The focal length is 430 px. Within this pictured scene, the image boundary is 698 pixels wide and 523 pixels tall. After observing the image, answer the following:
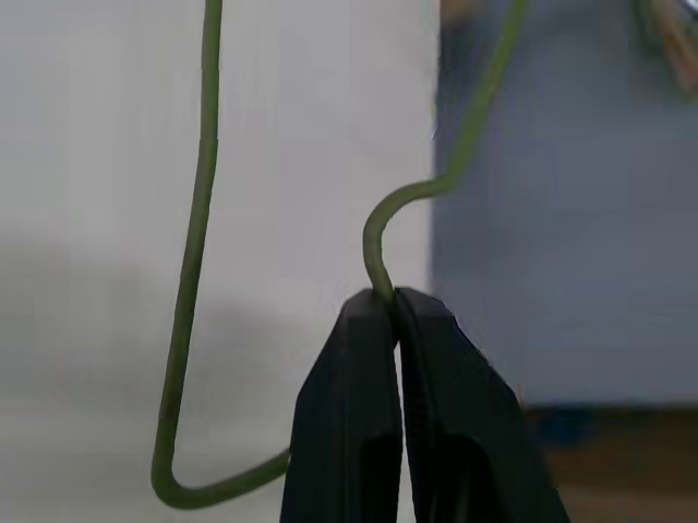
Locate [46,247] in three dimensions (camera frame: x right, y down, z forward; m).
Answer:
(-0.090, -0.004, 0.130)

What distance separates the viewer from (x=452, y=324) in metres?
0.078

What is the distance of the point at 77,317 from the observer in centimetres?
13.0

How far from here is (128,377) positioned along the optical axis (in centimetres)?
13.2

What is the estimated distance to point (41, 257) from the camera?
12.8 centimetres

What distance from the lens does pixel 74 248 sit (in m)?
0.135

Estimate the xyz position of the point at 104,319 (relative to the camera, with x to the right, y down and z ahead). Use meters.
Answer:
(-0.075, 0.018, 0.135)

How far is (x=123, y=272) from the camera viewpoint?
14.2 cm

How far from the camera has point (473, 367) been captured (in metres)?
0.069

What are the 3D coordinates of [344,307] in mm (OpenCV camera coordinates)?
(0, 9, 87)

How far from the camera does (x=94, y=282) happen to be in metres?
0.136

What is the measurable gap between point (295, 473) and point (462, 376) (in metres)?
0.029

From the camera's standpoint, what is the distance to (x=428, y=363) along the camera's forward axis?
0.224ft
